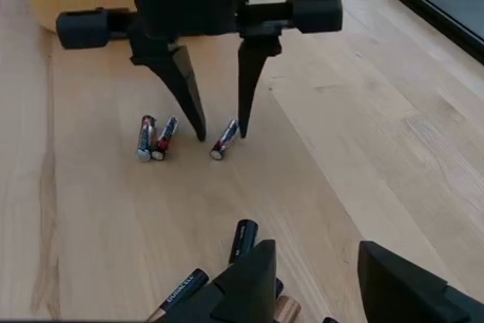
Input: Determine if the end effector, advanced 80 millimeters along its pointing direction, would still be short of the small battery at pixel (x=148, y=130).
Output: yes
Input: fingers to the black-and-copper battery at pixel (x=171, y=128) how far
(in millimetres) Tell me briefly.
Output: The black-and-copper battery at pixel (x=171, y=128) lies roughly 202 millimeters from the fingertips.
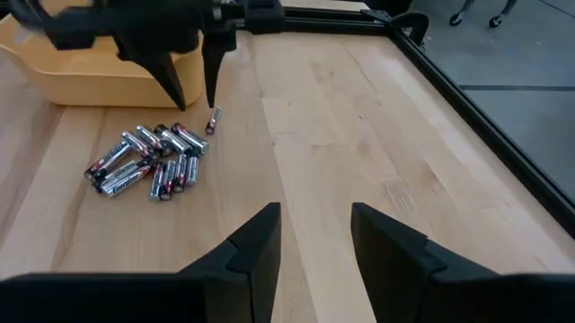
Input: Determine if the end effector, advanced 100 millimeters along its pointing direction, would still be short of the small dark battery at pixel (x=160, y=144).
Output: yes
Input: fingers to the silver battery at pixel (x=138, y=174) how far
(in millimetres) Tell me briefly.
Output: The silver battery at pixel (x=138, y=174) lies roughly 230 millimeters from the fingertips.
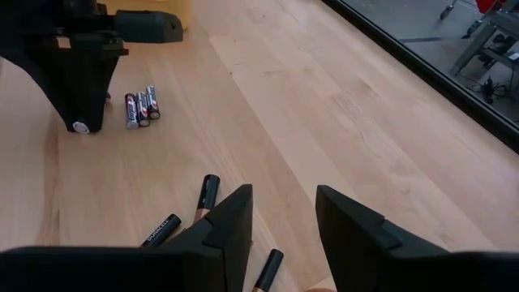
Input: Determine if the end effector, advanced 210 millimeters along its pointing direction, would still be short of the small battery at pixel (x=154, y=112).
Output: no
